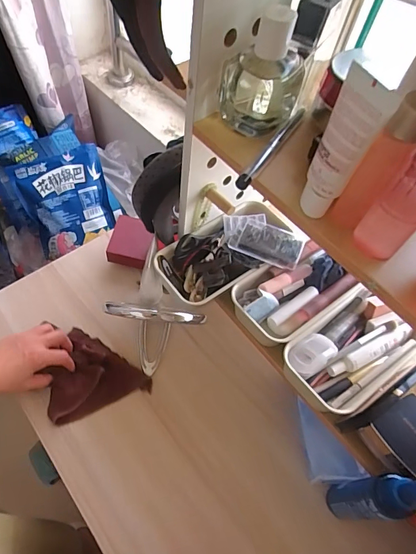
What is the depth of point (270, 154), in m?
0.350
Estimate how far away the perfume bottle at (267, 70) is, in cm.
34.4
